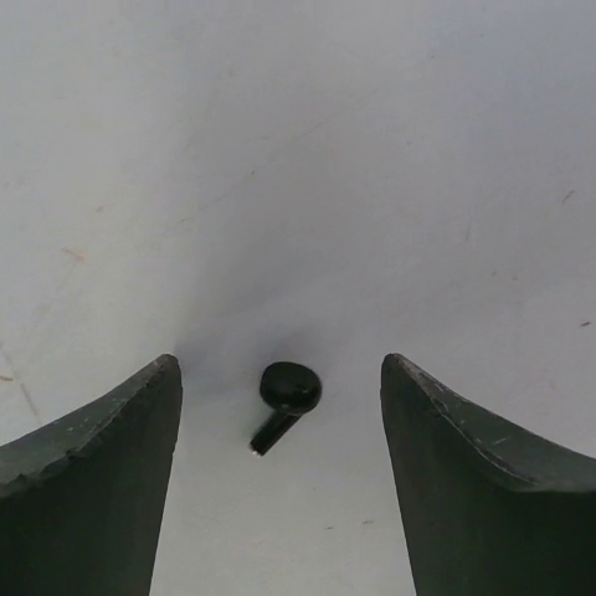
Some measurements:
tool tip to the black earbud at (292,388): 0.5 in
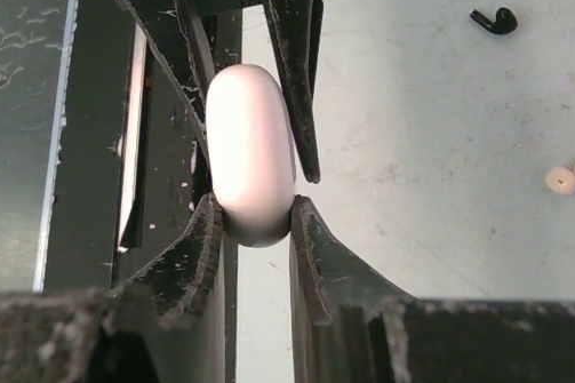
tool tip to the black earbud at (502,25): 10.4 in
